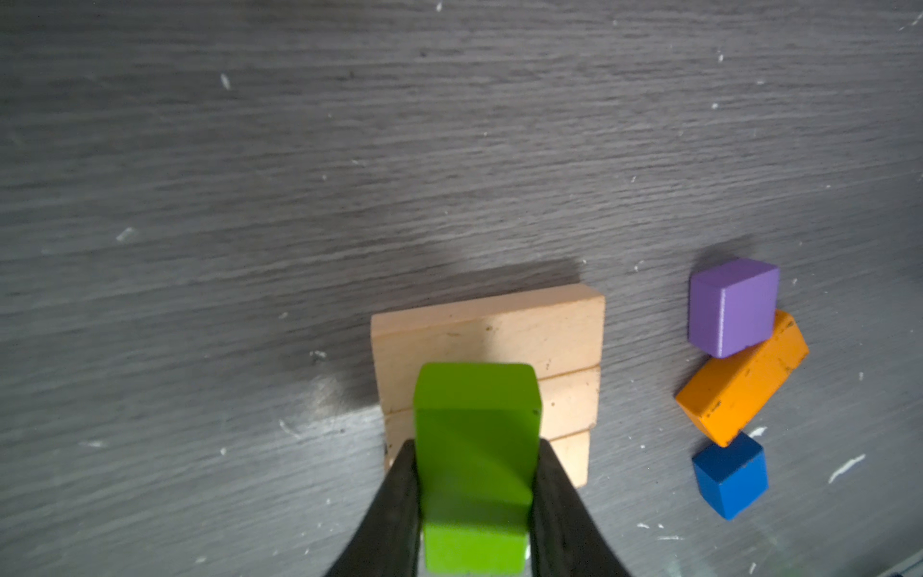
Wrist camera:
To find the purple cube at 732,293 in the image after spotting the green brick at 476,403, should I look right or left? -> right
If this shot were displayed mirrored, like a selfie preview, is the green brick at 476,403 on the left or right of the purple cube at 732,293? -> right
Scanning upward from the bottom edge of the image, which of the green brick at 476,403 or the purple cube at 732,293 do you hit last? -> the purple cube
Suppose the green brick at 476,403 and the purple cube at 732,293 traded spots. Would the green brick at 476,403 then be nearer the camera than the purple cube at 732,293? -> no
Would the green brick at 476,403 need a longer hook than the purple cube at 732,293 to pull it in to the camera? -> no
